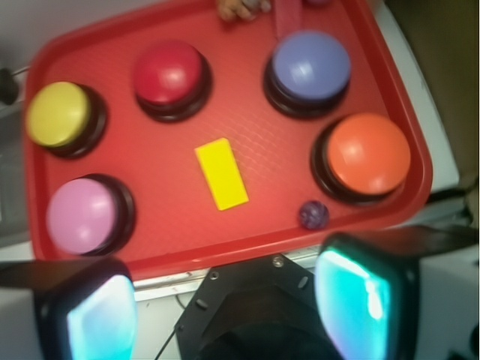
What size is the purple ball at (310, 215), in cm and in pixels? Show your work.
Physical size: about 2.6 cm
Edge pixels: (298, 215), (328, 215)
Size in the image = 328 - 298 = 30 px
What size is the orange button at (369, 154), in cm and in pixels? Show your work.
Physical size: about 7.2 cm
Edge pixels: (327, 154), (409, 154)
Size in the image = 409 - 327 = 82 px
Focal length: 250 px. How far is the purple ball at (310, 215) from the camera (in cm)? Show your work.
Distance from the camera = focal length * physical size / size in the image = 250 * 2.6 / 30 = 21.7 cm
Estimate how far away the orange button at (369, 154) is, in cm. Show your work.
Distance from the camera = focal length * physical size / size in the image = 250 * 7.2 / 82 = 22.0 cm
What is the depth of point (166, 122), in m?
0.263
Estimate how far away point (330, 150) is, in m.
0.210
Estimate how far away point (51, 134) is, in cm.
24.2
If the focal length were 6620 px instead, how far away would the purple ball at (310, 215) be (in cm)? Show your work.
Distance from the camera = focal length * physical size / size in the image = 6620 * 2.6 / 30 = 573.7 cm
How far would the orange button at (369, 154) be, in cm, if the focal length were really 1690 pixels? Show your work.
Distance from the camera = focal length * physical size / size in the image = 1690 * 7.2 / 82 = 148.4 cm
